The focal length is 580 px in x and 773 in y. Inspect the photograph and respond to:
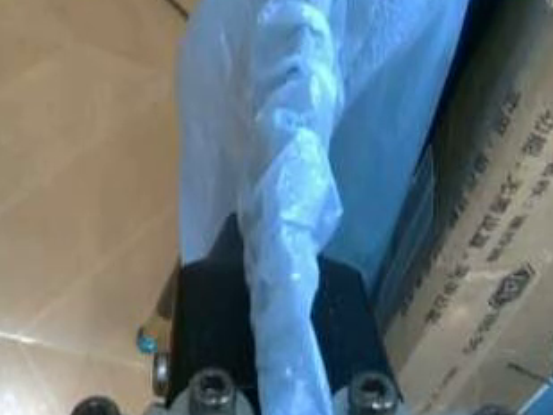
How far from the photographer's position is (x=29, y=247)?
0.836 metres

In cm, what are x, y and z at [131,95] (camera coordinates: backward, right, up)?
(-97.8, -24.6, 14.2)

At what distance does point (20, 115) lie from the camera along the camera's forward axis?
0.896 meters

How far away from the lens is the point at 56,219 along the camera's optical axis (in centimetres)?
86.5

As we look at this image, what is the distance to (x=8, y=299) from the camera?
0.801 metres

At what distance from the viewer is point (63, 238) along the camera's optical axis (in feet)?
2.817

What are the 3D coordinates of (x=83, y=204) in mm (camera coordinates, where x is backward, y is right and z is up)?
(-887, -302, 3)

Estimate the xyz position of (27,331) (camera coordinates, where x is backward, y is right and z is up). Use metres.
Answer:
(-0.798, -0.357, -0.135)

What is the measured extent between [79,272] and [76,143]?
0.544 feet

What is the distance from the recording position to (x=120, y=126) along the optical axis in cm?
95.2

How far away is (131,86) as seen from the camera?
3.226ft

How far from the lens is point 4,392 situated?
0.761 metres

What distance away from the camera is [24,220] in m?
0.846

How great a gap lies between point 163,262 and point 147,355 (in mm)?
116
